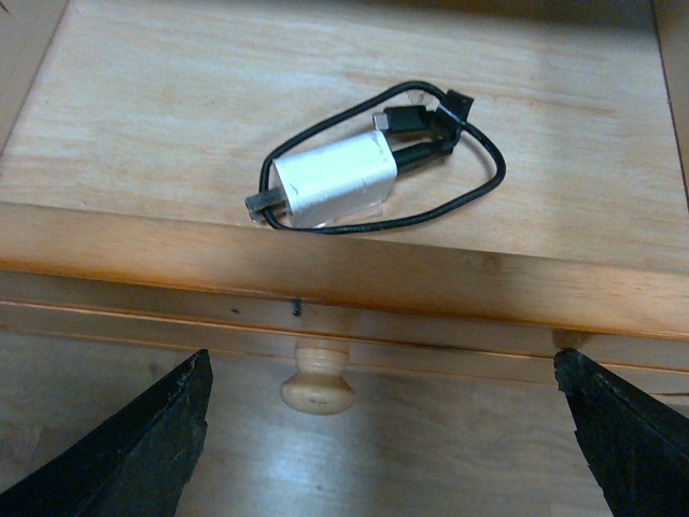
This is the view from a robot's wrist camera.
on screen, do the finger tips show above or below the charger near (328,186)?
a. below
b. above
a
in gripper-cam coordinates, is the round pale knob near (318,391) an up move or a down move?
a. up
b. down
b
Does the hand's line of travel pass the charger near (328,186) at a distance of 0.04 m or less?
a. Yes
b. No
a
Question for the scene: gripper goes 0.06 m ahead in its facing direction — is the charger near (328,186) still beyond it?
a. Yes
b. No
a
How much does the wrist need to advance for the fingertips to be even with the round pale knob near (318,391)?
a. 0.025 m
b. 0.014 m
b
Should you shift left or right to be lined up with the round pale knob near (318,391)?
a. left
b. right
a
